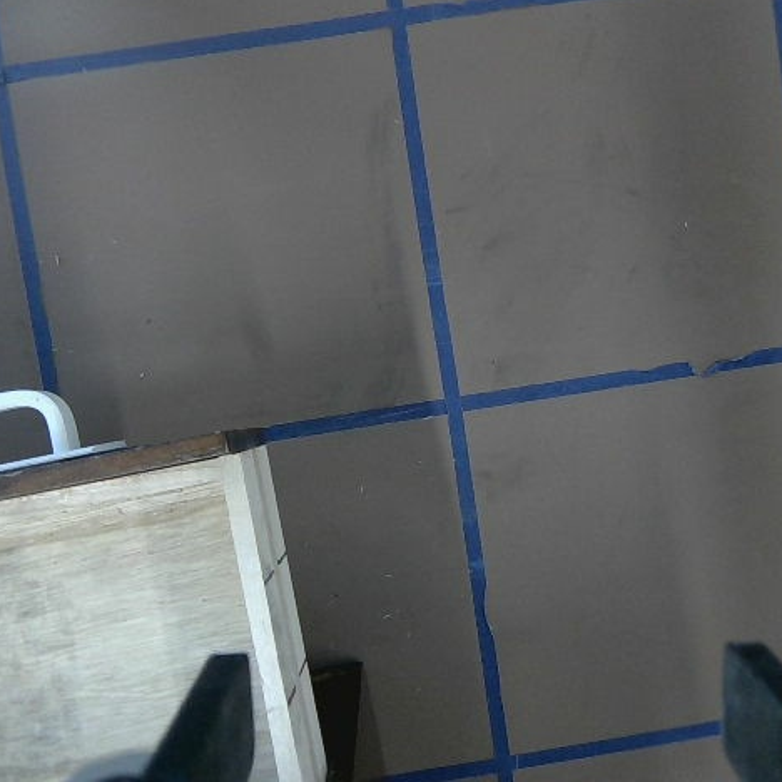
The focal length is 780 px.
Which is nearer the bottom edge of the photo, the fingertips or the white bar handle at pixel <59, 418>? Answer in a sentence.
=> The fingertips are closer to the bottom edge than the white bar handle at pixel <59, 418>.
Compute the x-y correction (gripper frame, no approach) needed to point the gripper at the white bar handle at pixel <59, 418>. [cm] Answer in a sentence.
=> Shift 17.2 cm left and 2.4 cm up.
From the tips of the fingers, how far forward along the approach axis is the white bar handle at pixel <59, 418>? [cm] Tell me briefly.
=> About 17.9 cm along the axis.
